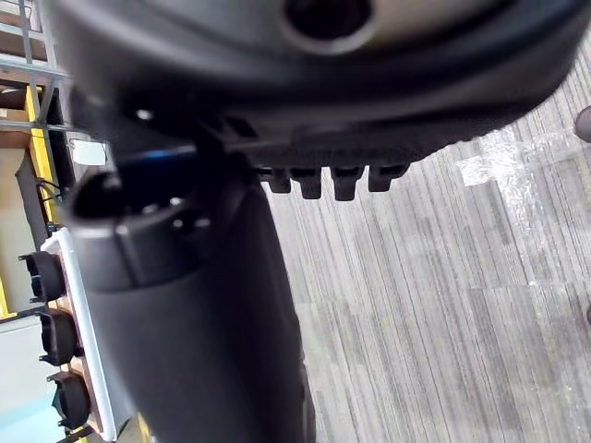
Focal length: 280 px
Prompt: dist the point at (x=365, y=105) to the point at (x=85, y=74)?
a) 2.0 in
b) 3.3 in
Response: a

Prompt: dist the point at (x=572, y=221) to the point at (x=545, y=130)?
a) 29.6 in
b) 14.2 in
c) 3.3 in
d) 6.8 in
Response: d

Prompt: dist the point at (x=339, y=383) to the point at (x=384, y=419)?
a) 31.7 in
b) 11.4 in
c) 6.9 in
d) 19.0 in
Response: c

Prompt: Which is farther out, the point at (x=339, y=383) or the point at (x=572, y=221)?
a) the point at (x=572, y=221)
b) the point at (x=339, y=383)
Response: b

Prompt: Between the point at (x=250, y=49) and the point at (x=545, y=130), what's closest to the camera?
a) the point at (x=545, y=130)
b) the point at (x=250, y=49)
Response: b

